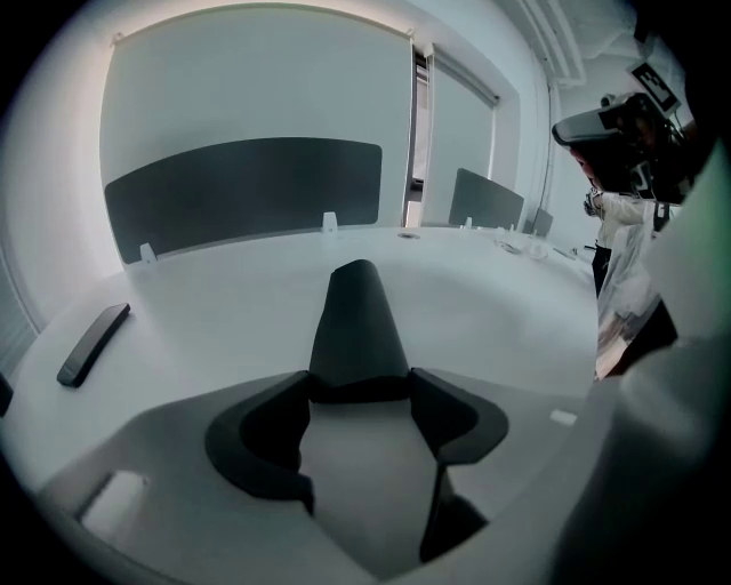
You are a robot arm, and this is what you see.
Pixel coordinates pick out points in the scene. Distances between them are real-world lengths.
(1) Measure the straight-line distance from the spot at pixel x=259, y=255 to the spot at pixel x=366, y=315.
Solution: My estimate is 11.9 in.
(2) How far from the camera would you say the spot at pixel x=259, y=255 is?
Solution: Its depth is about 12.3 in.
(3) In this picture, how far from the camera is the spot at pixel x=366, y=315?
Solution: Looks like 4.6 in.
